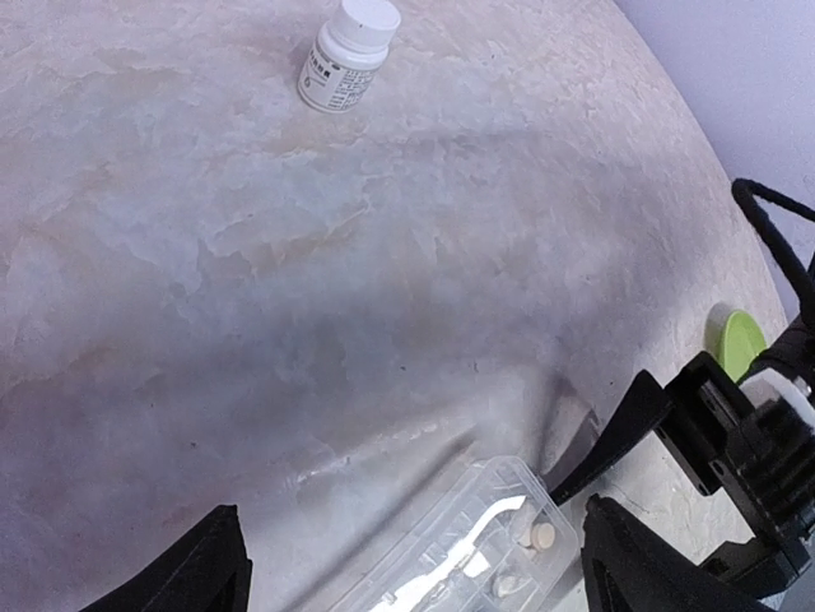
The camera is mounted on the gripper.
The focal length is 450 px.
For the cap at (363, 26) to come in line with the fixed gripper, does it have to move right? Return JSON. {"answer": true}
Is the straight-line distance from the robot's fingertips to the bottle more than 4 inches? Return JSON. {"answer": true}
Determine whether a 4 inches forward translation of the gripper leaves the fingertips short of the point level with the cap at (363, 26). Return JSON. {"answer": true}
